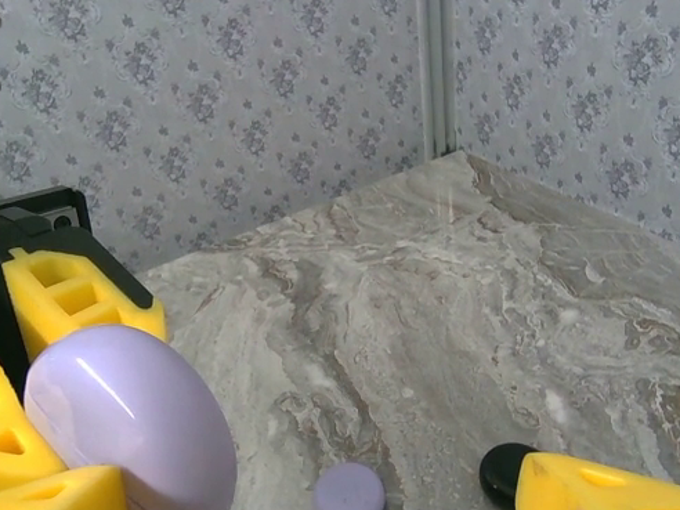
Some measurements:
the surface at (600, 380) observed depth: 0.431 m
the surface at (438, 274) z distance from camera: 0.579 m
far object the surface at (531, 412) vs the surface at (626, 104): the surface at (626, 104)
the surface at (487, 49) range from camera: 0.742 m
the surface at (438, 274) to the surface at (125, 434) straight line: 0.513 m
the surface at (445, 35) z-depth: 0.793 m
